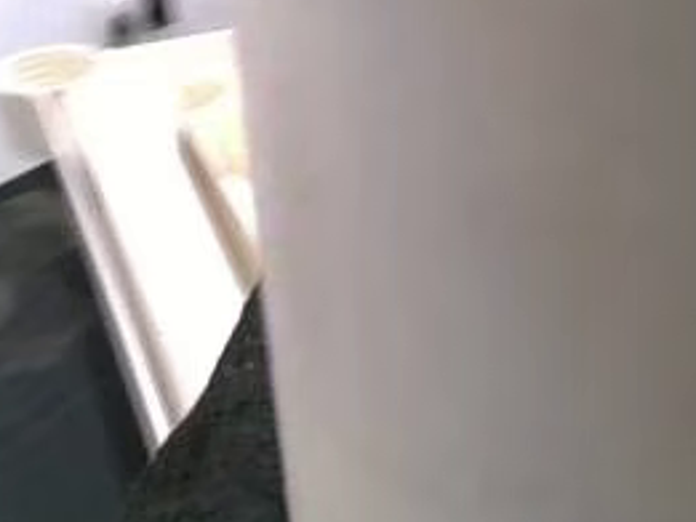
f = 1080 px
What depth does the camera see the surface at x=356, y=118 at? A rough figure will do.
It's about 61 millimetres away.

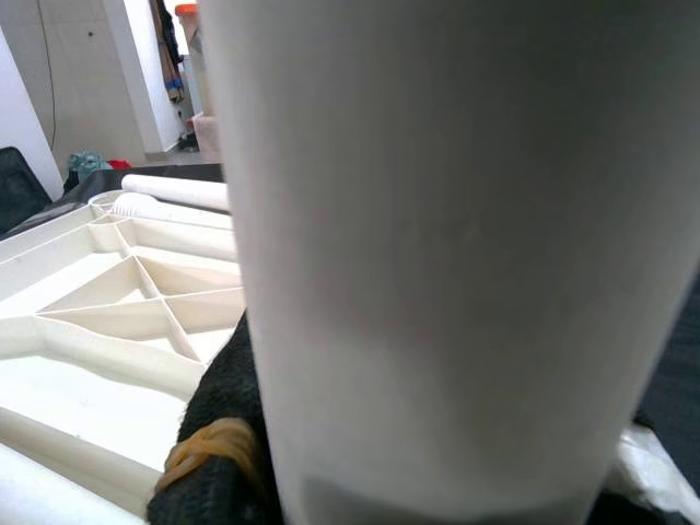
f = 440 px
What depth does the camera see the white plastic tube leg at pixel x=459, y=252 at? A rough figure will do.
It's about 55 millimetres away.

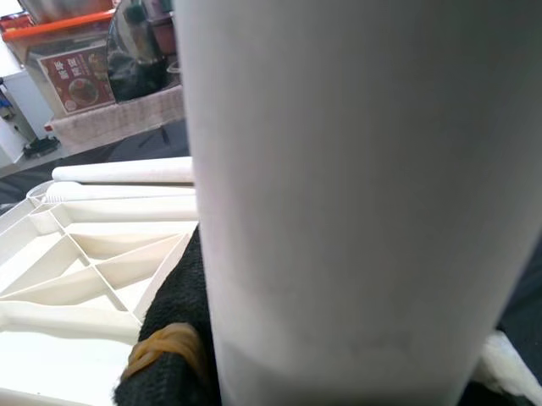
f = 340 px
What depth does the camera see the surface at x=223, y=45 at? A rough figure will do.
It's about 44 millimetres away.

